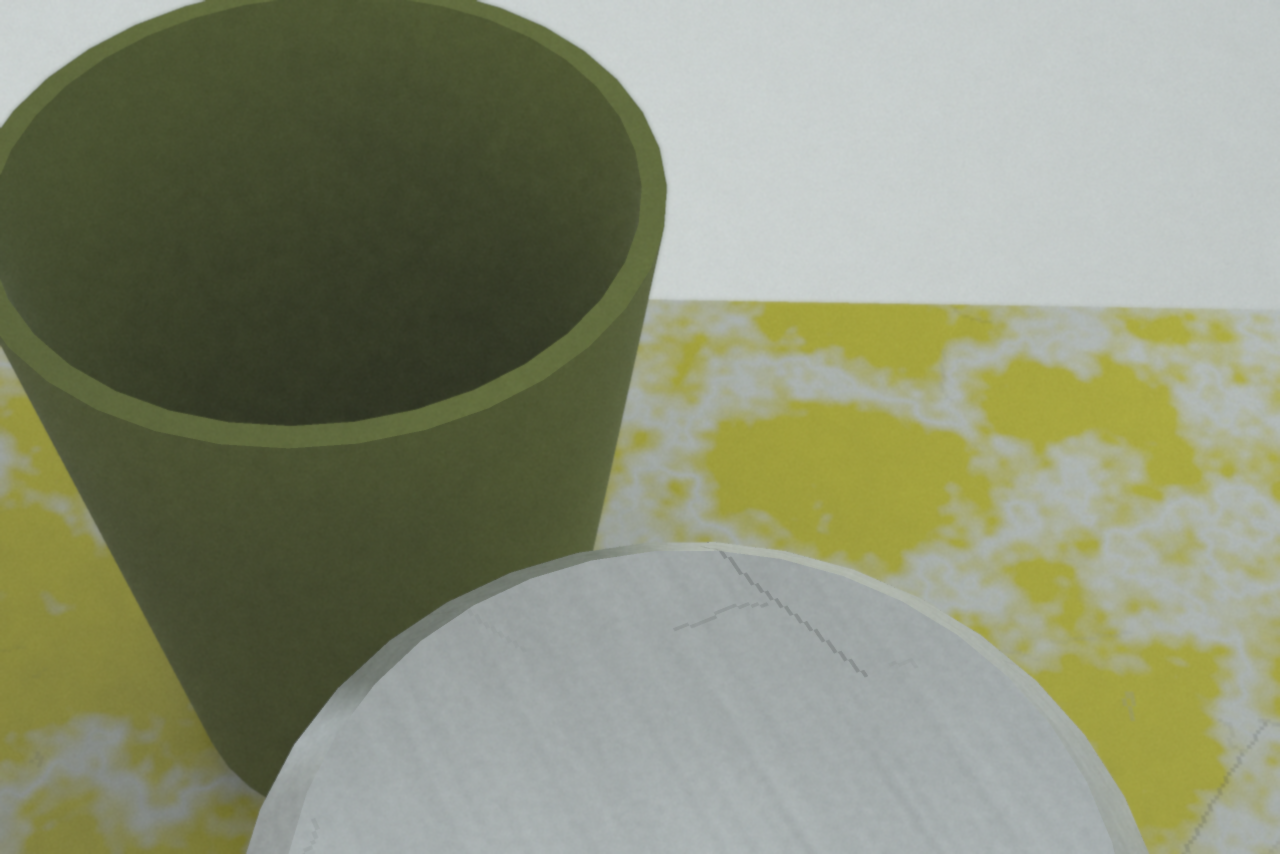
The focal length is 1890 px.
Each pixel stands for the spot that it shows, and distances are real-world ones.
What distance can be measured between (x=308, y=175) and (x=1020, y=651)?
13.0cm

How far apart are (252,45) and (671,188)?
105.4cm

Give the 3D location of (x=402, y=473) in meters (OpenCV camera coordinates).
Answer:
(-0.025, 0.005, 0.197)

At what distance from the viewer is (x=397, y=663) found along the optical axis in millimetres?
142

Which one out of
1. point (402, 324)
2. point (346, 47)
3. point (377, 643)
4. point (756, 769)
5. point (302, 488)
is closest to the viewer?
point (756, 769)

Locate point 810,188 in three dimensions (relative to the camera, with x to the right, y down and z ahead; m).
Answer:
(0.117, -0.163, 1.293)

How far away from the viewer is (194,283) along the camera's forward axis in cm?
25.8

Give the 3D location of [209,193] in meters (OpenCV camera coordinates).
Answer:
(-0.058, -0.031, 0.252)

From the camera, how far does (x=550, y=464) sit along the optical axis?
8.39 inches

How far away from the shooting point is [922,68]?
1.39 m

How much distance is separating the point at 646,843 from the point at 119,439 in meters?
0.09

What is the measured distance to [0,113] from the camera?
1.32m

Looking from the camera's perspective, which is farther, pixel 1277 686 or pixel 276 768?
pixel 1277 686

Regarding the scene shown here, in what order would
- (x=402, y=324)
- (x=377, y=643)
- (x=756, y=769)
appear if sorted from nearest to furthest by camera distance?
(x=756, y=769)
(x=377, y=643)
(x=402, y=324)

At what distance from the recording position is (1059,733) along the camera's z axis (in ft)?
0.46

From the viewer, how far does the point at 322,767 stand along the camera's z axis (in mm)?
135

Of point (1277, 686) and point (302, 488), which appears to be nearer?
point (302, 488)

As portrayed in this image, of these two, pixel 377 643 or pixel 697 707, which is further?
pixel 377 643

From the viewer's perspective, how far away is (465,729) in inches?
5.43

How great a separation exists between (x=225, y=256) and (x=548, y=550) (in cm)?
6.7

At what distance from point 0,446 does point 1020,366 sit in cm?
17.6

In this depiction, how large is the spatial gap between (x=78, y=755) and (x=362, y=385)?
0.223ft

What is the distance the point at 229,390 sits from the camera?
272 mm
